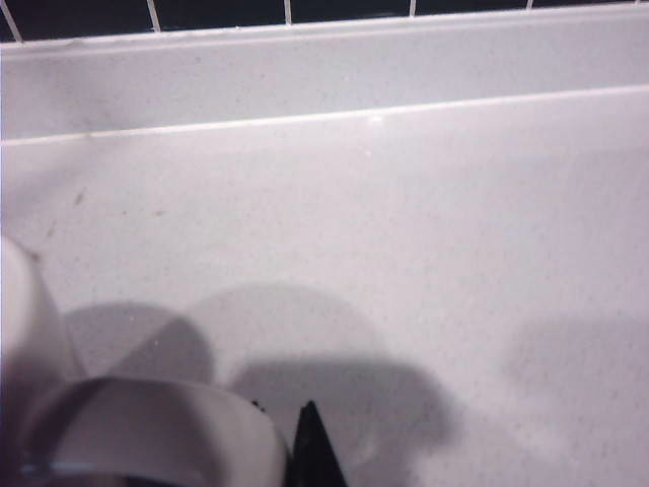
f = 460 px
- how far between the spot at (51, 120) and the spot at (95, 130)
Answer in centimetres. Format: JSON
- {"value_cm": 2.5}
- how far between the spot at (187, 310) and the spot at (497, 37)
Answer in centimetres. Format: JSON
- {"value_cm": 25.3}
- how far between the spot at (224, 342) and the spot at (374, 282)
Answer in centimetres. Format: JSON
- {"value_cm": 6.9}
